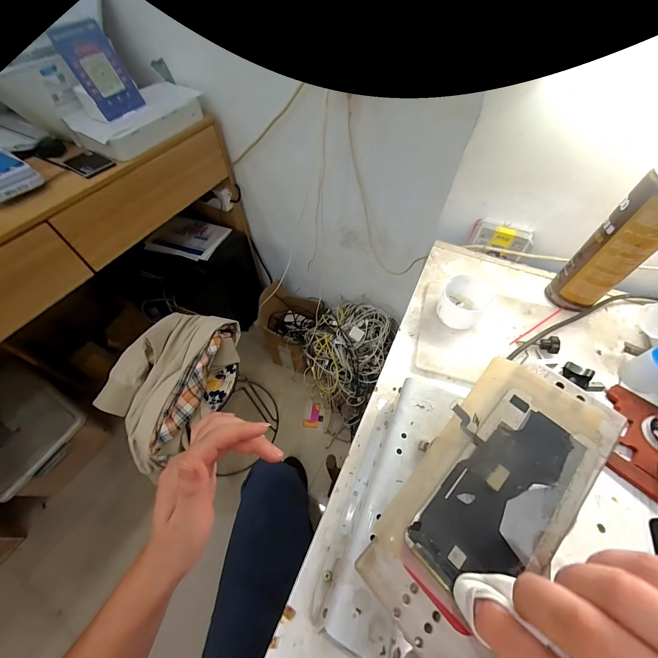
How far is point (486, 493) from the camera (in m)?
0.19
